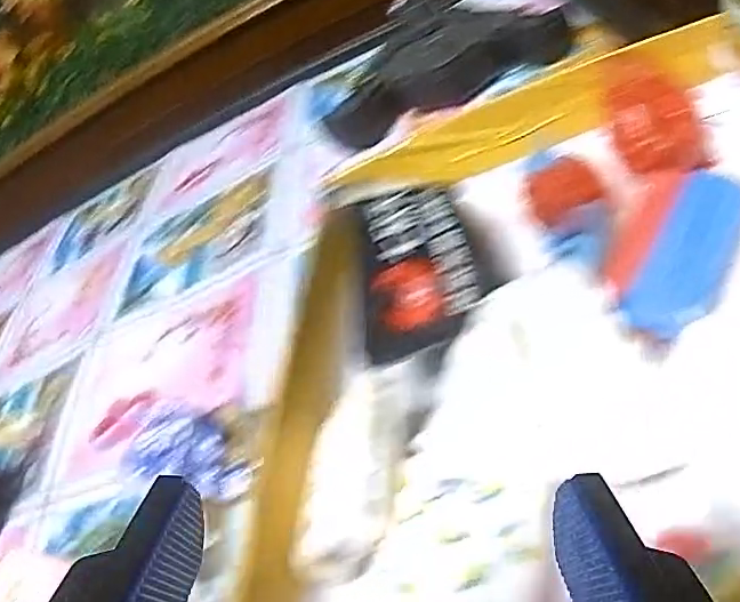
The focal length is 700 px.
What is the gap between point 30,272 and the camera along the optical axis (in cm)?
64.6

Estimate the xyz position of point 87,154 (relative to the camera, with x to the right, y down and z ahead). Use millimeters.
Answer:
(-566, -293, 1357)

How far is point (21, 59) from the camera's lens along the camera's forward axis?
1.322m

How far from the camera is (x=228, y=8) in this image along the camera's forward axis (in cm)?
127.6

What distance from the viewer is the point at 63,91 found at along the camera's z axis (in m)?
1.344

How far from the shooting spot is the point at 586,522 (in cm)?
9.6

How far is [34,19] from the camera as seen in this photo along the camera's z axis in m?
1.283

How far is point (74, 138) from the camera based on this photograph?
1341 mm

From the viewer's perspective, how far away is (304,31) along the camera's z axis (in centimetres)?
127.6

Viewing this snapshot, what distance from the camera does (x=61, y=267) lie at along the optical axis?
1.989ft
